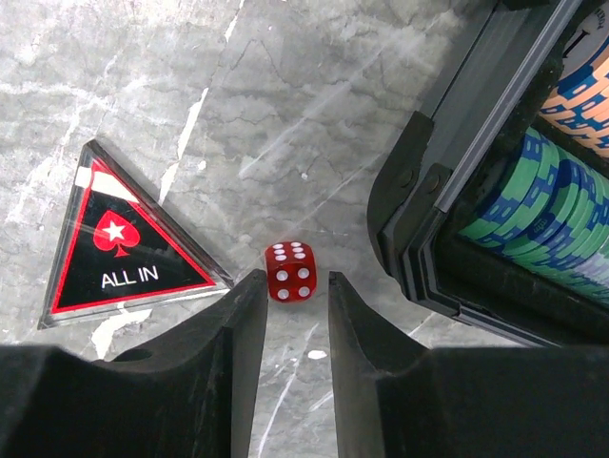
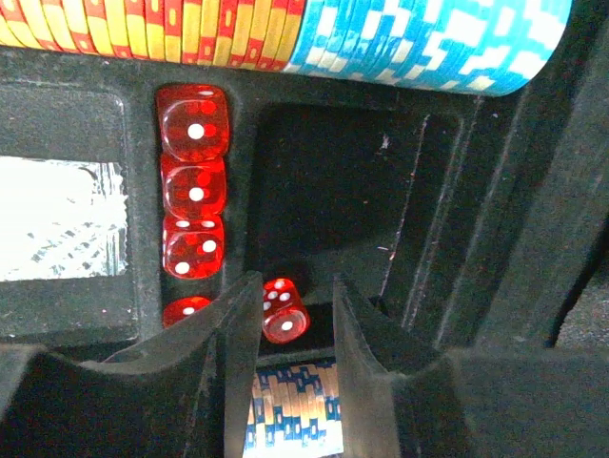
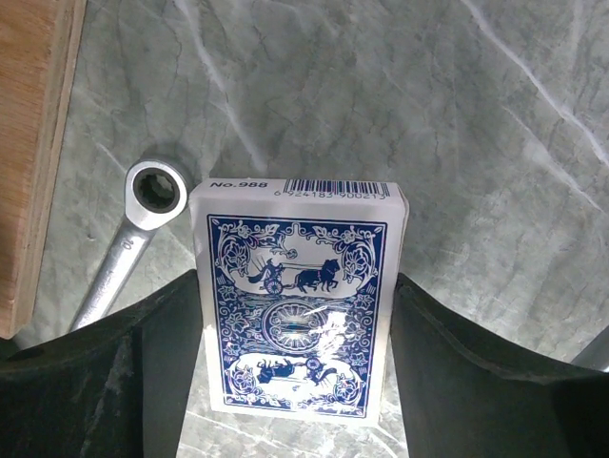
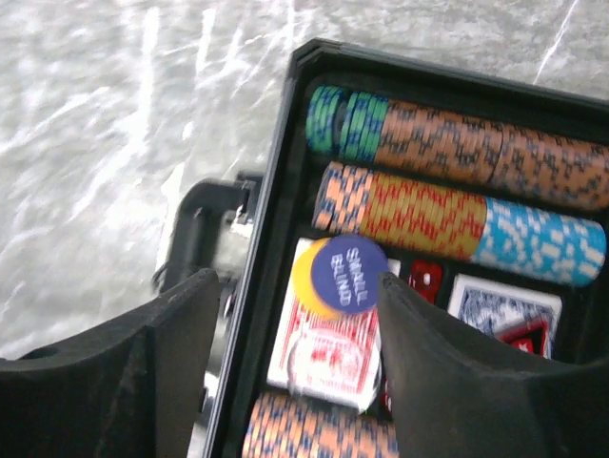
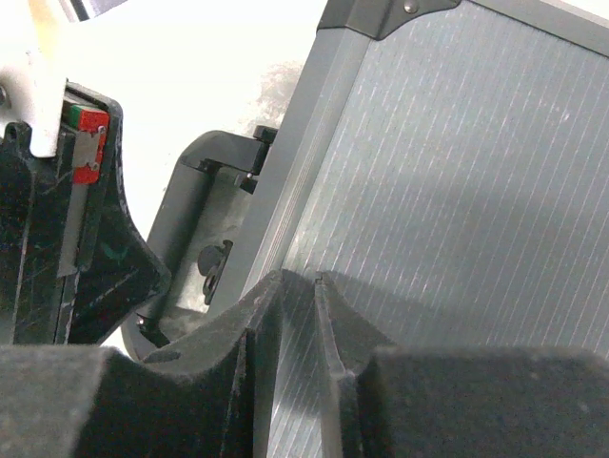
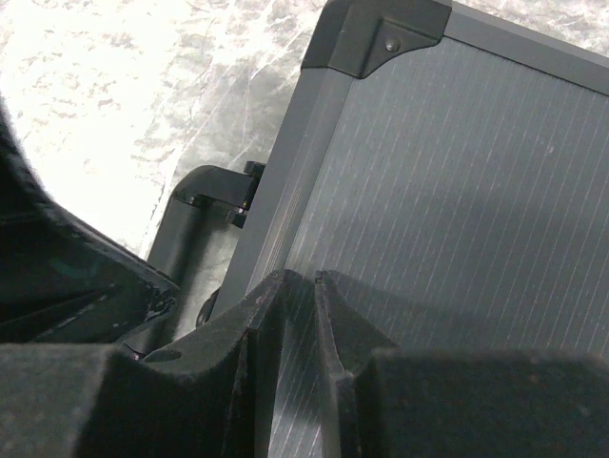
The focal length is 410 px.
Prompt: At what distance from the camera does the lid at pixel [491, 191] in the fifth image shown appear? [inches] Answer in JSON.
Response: {"value_in": 5.9}

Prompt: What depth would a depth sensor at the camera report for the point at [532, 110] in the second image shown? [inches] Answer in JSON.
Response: {"value_in": 4.7}

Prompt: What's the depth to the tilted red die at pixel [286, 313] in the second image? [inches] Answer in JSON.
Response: {"value_in": 6.0}

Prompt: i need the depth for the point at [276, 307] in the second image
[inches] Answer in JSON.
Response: {"value_in": 6.0}

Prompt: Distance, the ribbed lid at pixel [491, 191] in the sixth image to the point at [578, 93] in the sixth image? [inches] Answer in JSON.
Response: {"value_in": 1.9}

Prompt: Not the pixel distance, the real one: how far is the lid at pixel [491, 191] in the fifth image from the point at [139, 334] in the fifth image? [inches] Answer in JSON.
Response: {"value_in": 7.6}

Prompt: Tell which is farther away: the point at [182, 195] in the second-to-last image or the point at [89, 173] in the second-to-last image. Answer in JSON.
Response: {"value": "point at [182, 195] in the second-to-last image"}

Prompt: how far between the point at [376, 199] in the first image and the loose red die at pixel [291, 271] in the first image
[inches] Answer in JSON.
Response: {"value_in": 1.6}

